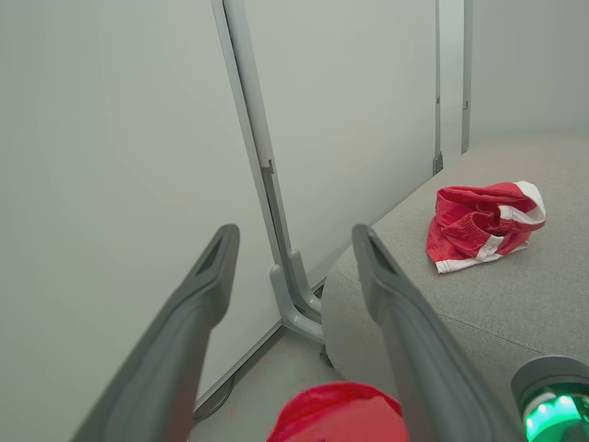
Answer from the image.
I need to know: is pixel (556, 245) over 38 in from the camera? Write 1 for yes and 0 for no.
0

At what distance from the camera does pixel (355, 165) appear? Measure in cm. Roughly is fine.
98 cm

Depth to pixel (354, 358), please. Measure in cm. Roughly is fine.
54 cm

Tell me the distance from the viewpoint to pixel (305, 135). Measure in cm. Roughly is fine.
79 cm

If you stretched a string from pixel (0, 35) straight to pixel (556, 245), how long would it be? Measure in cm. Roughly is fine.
81 cm

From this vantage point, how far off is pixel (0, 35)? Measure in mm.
350 mm

